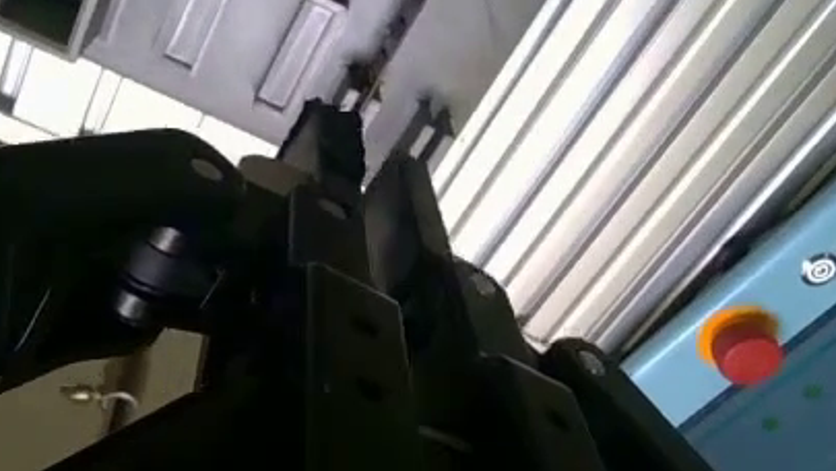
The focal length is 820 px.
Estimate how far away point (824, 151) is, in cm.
37.7
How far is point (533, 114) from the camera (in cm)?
36.9
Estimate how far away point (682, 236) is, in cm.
40.2
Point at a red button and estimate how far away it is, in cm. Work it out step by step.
Location: (748, 354)
Edges: (717, 367), (774, 338)
Size in the image = sqrt((774 - 717)^2 + (367 - 338)^2) = 64 px
Real size: about 2.8 cm
Depth = focal length * real size / size in the image = 820 * 2.8 / 64 = 35.9 cm
